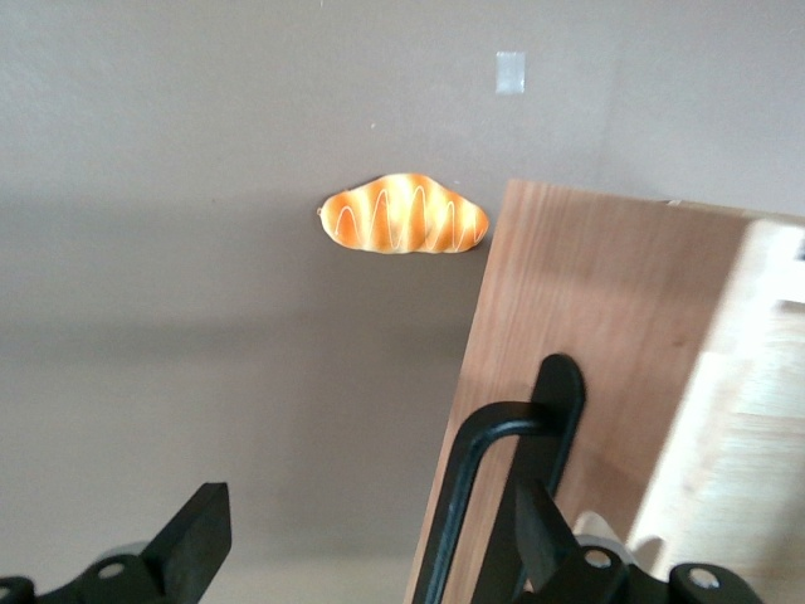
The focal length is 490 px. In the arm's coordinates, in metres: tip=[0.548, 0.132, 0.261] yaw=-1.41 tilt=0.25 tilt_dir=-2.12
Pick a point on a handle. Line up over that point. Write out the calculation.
Handle: pixel (459, 503)
Going straight down, the gripper lands at: (328, 272)
Error right in the image ≈ 0.031 m
Error up in the image ≈ -0.020 m
Image right, in the arm's axes = (cos(yaw), sin(yaw)) = (cos(-1.41), sin(-1.41)) = (0.160, -0.987)
Image up, in the arm's axes = (-sin(yaw), cos(yaw)) = (0.987, 0.160)
Move = error right × image right + error up × image up = 0.031 × (0.160, -0.987) + (-0.020) × (0.987, 0.160) = (-0.015, -0.034) m
Goal = tip + move = (0.548, 0.132) + (-0.015, -0.034) = (0.533, 0.098) m
Distance to move = √((-0.015)² + (-0.034)²) = 0.037 m
Lined up before the move (within 0.02 m)? 0.037 ≥ 0.02, so no
